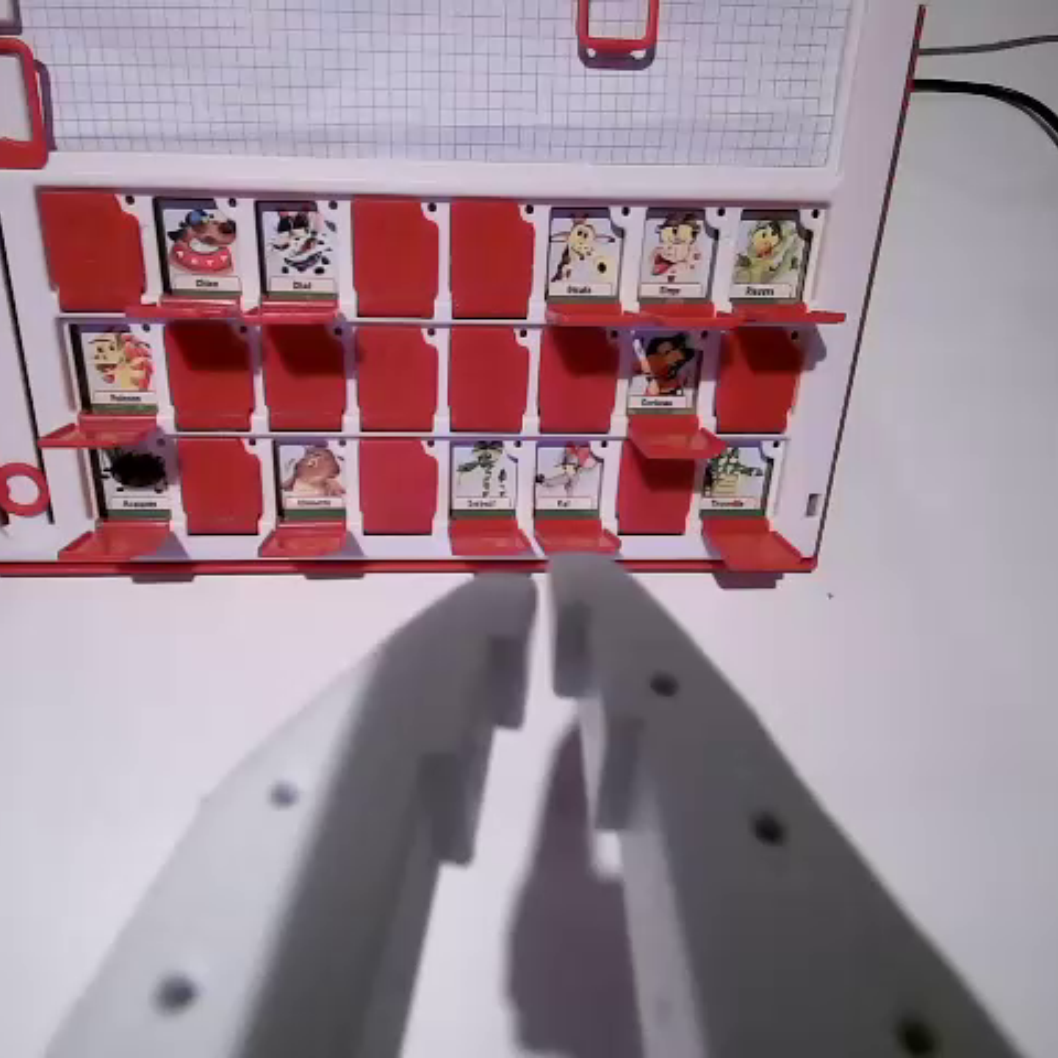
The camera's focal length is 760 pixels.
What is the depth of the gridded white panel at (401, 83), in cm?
23.2
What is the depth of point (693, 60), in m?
0.23
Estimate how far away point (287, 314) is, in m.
0.25
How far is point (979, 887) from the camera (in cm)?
24.5
